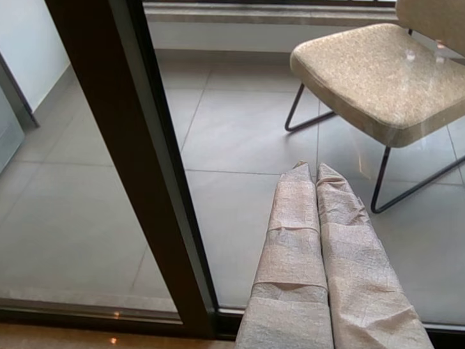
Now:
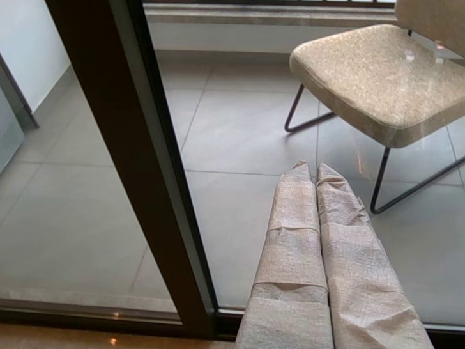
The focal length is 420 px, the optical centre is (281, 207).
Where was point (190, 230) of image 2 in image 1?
[190, 229]
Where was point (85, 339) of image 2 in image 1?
[85, 339]
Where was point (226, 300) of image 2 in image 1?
[226, 300]
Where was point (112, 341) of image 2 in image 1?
[113, 340]
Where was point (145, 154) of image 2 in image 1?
[145, 153]
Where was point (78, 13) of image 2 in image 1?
[78, 12]
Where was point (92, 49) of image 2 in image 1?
[92, 48]
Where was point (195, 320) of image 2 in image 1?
[195, 320]
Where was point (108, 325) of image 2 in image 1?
[108, 324]
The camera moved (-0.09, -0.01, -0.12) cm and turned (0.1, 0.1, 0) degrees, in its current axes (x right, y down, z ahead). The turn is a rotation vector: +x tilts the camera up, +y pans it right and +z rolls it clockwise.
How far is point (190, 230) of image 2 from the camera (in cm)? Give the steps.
Same point in image 1: (190, 229)
Lens distortion: small
Corrected for the turn = (190, 229) rotated by (-0.1, -0.1, 0) degrees = (189, 230)
Parallax in x = 189 − 190 = -1 px, too small to triangulate
Estimated depth ≈ 91.4 cm
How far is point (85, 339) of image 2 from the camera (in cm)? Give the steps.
Same point in image 1: (85, 339)
Lens distortion: small
Corrected for the turn = (85, 339) rotated by (-0.1, -0.1, 0) degrees = (84, 340)
Parallax in x = 84 − 85 = -1 px, too small to triangulate
Estimated depth ≈ 126.3 cm
